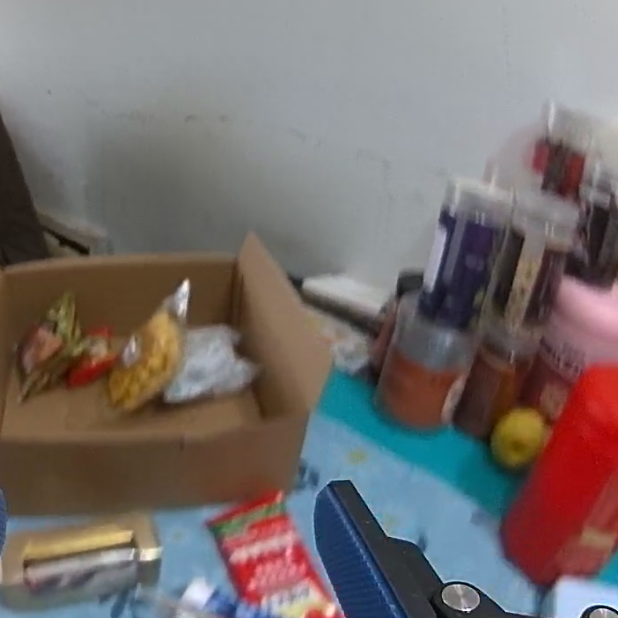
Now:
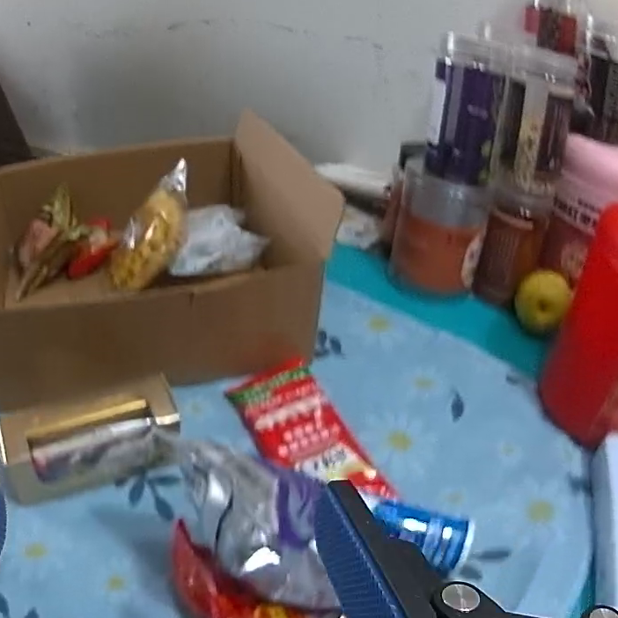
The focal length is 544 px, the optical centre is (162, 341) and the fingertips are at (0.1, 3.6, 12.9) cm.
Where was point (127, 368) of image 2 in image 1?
[117, 495]
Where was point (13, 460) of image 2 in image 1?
[8, 580]
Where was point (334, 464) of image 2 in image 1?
[298, 600]
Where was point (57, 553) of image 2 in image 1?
out of view
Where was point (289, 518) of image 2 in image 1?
out of view
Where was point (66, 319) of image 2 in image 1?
[64, 448]
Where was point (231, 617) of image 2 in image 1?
out of view
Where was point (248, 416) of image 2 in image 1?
[225, 548]
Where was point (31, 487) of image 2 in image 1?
[21, 599]
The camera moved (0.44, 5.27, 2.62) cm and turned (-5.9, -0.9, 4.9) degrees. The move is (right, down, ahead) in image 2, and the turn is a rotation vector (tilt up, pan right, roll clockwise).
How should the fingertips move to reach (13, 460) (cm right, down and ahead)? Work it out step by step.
Match in image 1: (8, 580)
Lens distortion: too large to triangulate
Depth ≈ 27.5 cm
Right of the camera ≈ -7.9 cm
Down from the camera ≈ 6.3 cm
Offset = (right, down, depth) - fingertips = (-7.9, 6.3, 27.5) - (0.1, 3.6, 12.9) = (-8.0, 2.7, 14.6) cm
Between the fingers? no
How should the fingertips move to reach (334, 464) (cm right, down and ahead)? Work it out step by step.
Match in image 1: (298, 600)
Lens distortion: too large to triangulate
Depth ≈ 29.7 cm
Right of the camera ≈ 10.0 cm
Down from the camera ≈ 7.1 cm
Offset = (right, down, depth) - fingertips = (10.0, 7.1, 29.7) - (0.1, 3.6, 12.9) = (9.9, 3.5, 16.8) cm
Between the fingers? no
